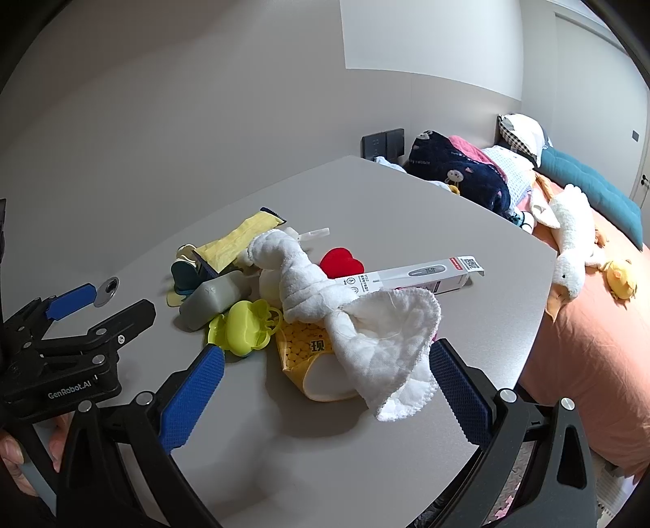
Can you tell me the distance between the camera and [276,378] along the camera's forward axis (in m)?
0.20

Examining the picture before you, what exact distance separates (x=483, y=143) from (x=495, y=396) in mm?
1597

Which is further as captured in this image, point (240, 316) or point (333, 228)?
point (333, 228)

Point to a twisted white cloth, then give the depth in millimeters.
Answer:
(366, 325), 173 millimeters

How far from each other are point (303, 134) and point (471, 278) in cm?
40.2

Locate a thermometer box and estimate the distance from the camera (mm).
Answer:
(423, 276), 235 mm

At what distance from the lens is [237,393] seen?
192 mm

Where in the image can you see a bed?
(589, 345)

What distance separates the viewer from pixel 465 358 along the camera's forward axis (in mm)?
196

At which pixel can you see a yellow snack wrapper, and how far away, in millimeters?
(301, 349), 205 millimeters

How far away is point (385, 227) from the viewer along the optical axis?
33.8 cm

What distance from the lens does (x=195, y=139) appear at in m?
0.32

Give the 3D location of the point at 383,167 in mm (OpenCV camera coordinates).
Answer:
(123, -228, 488)

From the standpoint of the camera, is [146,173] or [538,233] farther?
[538,233]

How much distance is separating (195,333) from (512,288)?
14.61 inches

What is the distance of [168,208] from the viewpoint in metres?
0.35

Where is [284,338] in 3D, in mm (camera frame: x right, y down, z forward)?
(-37, 57, 212)

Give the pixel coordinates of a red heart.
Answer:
[341,262]

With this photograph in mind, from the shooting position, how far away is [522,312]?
0.22m

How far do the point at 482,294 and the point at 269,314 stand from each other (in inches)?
9.09

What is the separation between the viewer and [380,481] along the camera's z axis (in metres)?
0.13

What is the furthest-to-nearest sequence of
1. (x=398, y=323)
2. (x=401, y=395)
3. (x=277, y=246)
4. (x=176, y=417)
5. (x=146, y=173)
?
(x=146, y=173), (x=277, y=246), (x=398, y=323), (x=401, y=395), (x=176, y=417)
